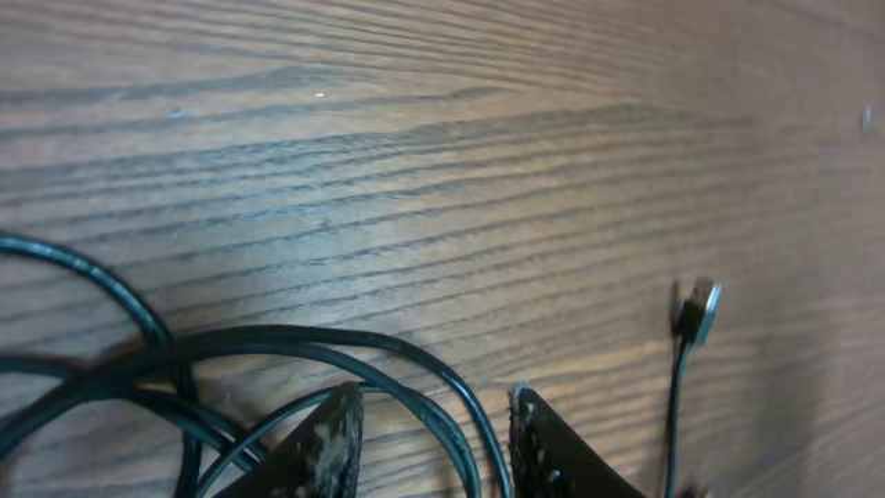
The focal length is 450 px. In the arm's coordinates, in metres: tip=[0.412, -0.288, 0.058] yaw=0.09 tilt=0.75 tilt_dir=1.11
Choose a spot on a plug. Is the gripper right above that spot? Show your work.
Plug: at (693, 325)
Going straight down, the gripper lands at: (359, 378)
Error right in the image ≈ 0.160 m
Error up in the image ≈ 0.019 m
Image right, in the arm's axes = (cos(yaw), sin(yaw)) = (cos(0.09), sin(0.09)) = (0.996, 0.090)
Image up, in the arm's axes = (-sin(yaw), cos(yaw)) = (-0.090, 0.996)
Move = error right * image right + error up * image up = 0.160 * (0.996, 0.090) + 0.019 * (-0.090, 0.996) = (0.158, 0.033) m
Target = tip + move = (0.412, -0.288) + (0.158, 0.033) = (0.570, -0.255) m
Length of the move = sqrt(0.158^2 + 0.033^2) = 0.161 m
Lined up (within 0.02 m)? 0.161 >= 0.02, so no
